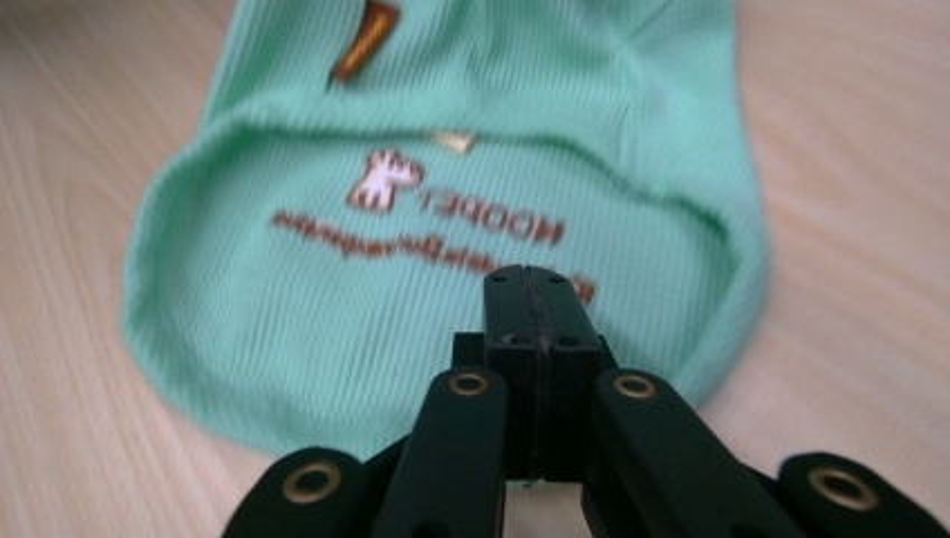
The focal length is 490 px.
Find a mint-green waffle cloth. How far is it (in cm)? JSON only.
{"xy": [326, 232], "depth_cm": 13.0}
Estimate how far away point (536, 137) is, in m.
0.155
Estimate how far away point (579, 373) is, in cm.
7.2
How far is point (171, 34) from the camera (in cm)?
20.8
